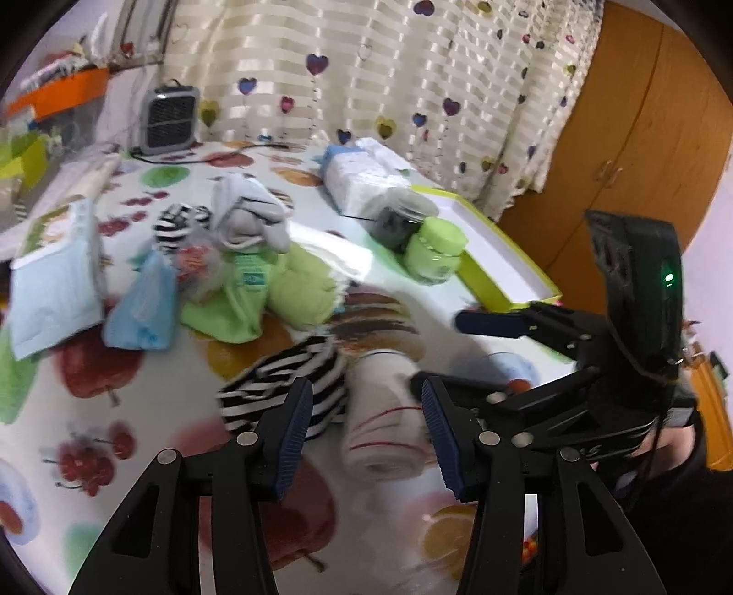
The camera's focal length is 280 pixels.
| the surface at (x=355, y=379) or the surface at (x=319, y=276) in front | the surface at (x=355, y=379) |
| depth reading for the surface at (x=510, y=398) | 4 inches |
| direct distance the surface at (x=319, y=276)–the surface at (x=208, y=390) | 5 inches |
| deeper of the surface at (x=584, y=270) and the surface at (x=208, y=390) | the surface at (x=584, y=270) |
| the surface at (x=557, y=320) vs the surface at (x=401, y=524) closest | the surface at (x=401, y=524) |
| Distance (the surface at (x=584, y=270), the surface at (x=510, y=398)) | 42 inches |
